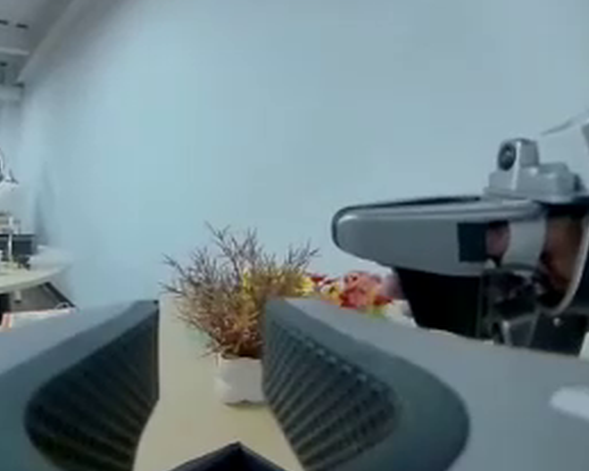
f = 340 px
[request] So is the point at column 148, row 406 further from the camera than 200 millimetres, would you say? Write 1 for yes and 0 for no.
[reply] 0
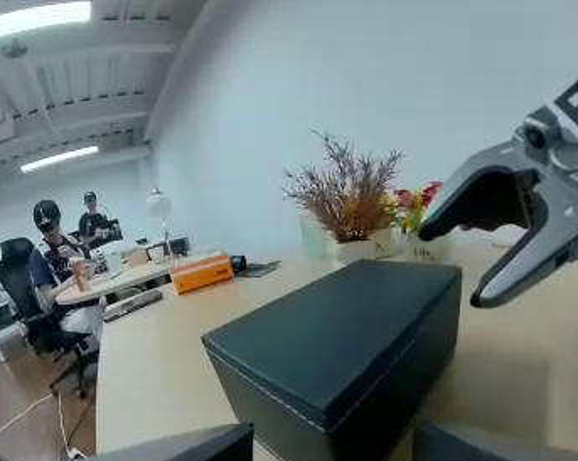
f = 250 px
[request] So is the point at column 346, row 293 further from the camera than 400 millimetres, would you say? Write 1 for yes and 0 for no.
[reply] 0
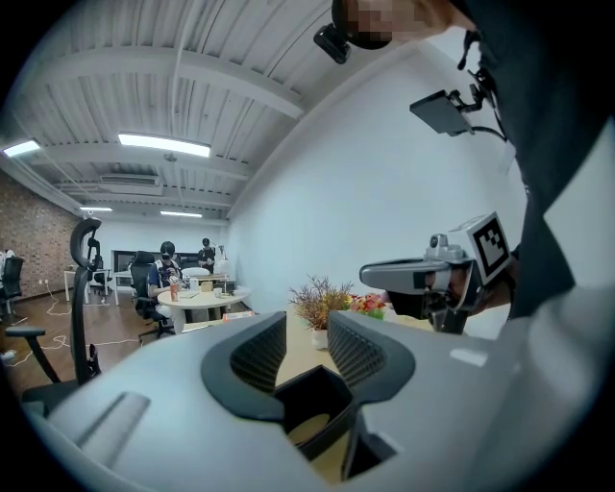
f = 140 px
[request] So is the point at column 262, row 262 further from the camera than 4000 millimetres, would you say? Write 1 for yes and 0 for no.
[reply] 0
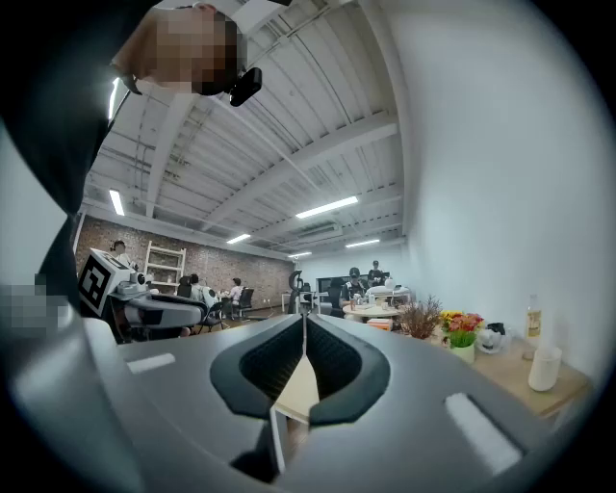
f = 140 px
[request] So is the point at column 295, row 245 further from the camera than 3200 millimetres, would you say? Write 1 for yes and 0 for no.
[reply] 1
